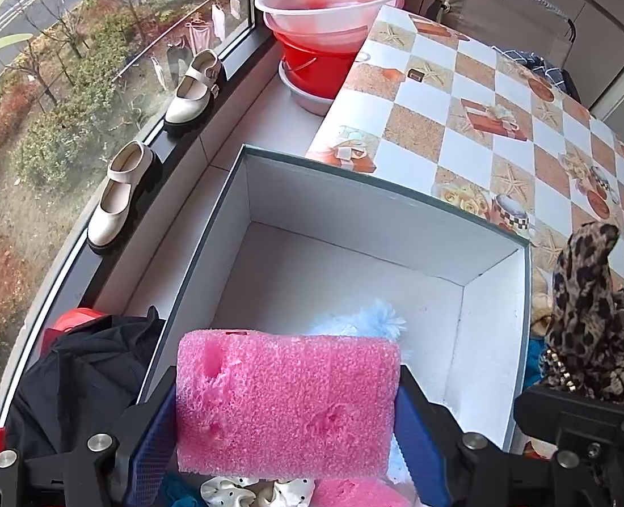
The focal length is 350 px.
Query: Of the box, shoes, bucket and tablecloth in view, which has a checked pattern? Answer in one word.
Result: Tablecloth
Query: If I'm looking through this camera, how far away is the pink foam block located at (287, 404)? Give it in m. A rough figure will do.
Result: Somewhere near 0.10 m.
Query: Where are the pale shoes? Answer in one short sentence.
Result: The pale shoes are on the ledge next to the window.
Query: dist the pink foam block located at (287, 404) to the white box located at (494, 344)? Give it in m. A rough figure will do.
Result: The distance is about 0.18 m.
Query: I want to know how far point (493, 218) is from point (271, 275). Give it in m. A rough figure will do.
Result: Approximately 0.24 m.
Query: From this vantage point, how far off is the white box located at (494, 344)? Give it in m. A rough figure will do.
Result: About 0.21 m.
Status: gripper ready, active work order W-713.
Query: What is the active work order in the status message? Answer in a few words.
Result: W-713
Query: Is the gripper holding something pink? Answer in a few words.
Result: Yes, it is.
